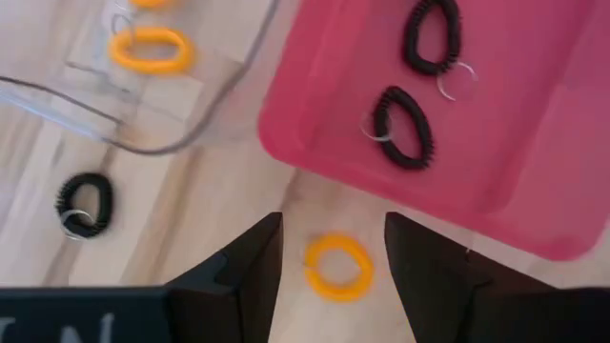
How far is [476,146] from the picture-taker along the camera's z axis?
0.227 meters

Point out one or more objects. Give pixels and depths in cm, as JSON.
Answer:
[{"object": "black keychain", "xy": [85, 202], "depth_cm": 25.2}, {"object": "orange keychain", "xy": [337, 265], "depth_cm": 23.5}]

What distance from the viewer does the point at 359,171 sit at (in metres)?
0.231

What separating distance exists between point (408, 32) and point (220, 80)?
14.3 centimetres

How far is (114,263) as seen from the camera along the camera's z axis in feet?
0.838

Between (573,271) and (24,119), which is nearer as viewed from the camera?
(573,271)

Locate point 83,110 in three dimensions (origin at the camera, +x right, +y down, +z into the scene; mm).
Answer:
(-184, -53, 250)

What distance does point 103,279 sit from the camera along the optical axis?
0.843 ft

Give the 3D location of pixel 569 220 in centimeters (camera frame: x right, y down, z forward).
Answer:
(15.0, 2.6, 17.4)

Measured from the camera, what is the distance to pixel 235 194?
24.2 centimetres

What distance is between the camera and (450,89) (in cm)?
22.6

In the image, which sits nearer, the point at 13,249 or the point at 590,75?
the point at 590,75

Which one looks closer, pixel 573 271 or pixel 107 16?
pixel 573 271

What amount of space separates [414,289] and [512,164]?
0.190 meters

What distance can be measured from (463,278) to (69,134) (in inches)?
11.90

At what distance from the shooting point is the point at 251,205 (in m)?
0.241

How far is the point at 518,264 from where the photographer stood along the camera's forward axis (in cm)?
22.4

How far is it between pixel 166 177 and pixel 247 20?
13.9cm
